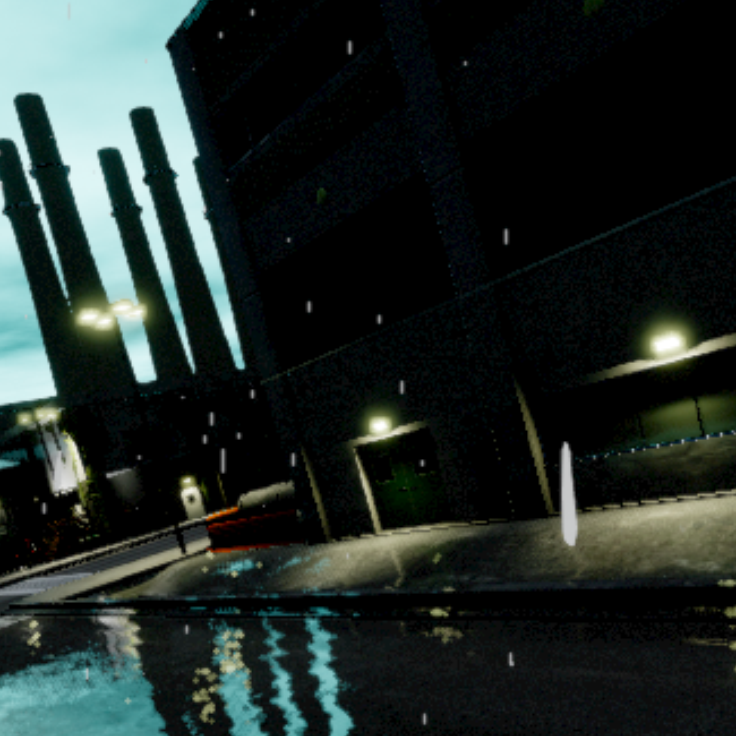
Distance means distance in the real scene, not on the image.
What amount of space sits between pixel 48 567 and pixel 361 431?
1329 inches

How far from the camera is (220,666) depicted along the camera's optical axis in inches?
419

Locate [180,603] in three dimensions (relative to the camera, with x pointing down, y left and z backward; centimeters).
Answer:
(569, 444, -1672)

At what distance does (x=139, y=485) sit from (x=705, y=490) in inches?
1929

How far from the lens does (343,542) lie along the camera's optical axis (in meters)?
20.1

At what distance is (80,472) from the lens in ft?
168

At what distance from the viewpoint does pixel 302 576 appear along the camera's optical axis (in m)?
17.9

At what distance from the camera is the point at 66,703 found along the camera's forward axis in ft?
36.1

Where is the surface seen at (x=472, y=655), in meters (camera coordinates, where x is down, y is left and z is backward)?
(3.42, -1.23, -8.03)

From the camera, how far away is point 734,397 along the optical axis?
40.9ft

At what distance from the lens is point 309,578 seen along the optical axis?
1749 cm

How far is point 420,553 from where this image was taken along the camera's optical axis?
50.9 feet

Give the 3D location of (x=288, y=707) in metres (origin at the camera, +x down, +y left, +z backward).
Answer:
(4.00, 0.93, -7.97)

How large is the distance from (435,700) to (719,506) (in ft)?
23.7

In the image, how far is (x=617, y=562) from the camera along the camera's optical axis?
1091 cm

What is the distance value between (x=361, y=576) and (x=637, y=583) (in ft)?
28.8
